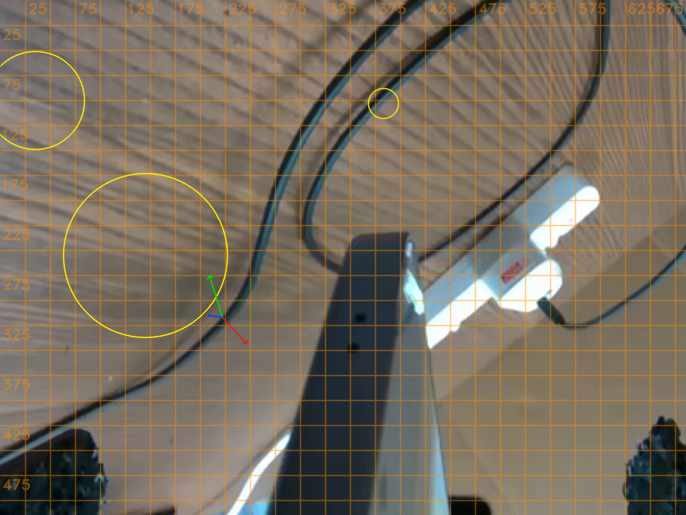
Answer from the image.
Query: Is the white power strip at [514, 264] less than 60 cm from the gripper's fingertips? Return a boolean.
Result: True
